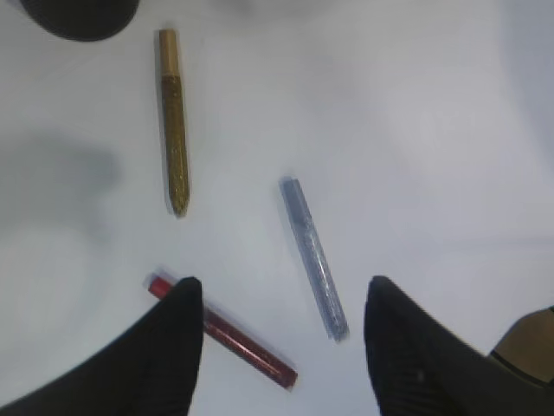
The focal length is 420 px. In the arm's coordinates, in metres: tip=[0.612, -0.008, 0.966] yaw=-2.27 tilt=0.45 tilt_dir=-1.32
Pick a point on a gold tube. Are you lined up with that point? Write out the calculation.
Gold tube: at (173, 121)
Going straight down, the gripper lands at: (208, 235)
Error right in the image ≈ -0.026 m
Error up in the image ≈ 0.082 m
Image right, in the arm's axes = (cos(yaw), sin(yaw)) = (cos(-2.27), sin(-2.27)) = (-0.644, -0.765)
Image up, in the arm's axes = (-sin(yaw), cos(yaw)) = (0.765, -0.644)
Move = error right × image right + error up × image up = -0.026 × (-0.644, -0.765) + 0.082 × (0.765, -0.644) = (0.079, -0.033) m
New position = tip + move = (0.612, -0.008) + (0.079, -0.033) = (0.691, -0.041) m
Length of the move = √(0.079² + (-0.033)²) = 0.086 m
Lined up (within 0.02 m)? 0.086 ≥ 0.02, so no
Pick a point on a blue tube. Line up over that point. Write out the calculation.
Blue tube: at (312, 256)
Going straight down, the gripper lands at: (208, 235)
Error right in the image ≈ 0.081 m
Error up in the image ≈ -0.018 m
Image right, in the arm's axes = (cos(yaw), sin(yaw)) = (cos(-2.27), sin(-2.27)) = (-0.644, -0.765)
Image up, in the arm's axes = (-sin(yaw), cos(yaw)) = (0.765, -0.644)
Move = error right × image right + error up × image up = 0.081 × (-0.644, -0.765) + (-0.018) × (0.765, -0.644) = (-0.066, -0.050) m
New position = tip + move = (0.612, -0.008) + (-0.066, -0.050) = (0.546, -0.058) m
Length of the move = √((-0.066)² + (-0.050)²) = 0.083 m
Lined up before the move (within 0.02 m)? 0.083 ≥ 0.02, so no
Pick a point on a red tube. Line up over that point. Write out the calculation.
Red tube: at (222, 331)
Going straight down, the gripper lands at: (208, 235)
Error right in the image ≈ 0.010 m
Error up in the image ≈ -0.068 m
Image right, in the arm's axes = (cos(yaw), sin(yaw)) = (cos(-2.27), sin(-2.27)) = (-0.644, -0.765)
Image up, in the arm's axes = (-sin(yaw), cos(yaw)) = (0.765, -0.644)
Move = error right × image right + error up × image up = 0.010 × (-0.644, -0.765) + (-0.068) × (0.765, -0.644) = (-0.058, 0.036) m
New position = tip + move = (0.612, -0.008) + (-0.058, 0.036) = (0.554, 0.028) m
Length of the move = √((-0.058)² + 0.036²) = 0.068 m
Lined up before the move (within 0.02 m)? 0.068 ≥ 0.02, so no
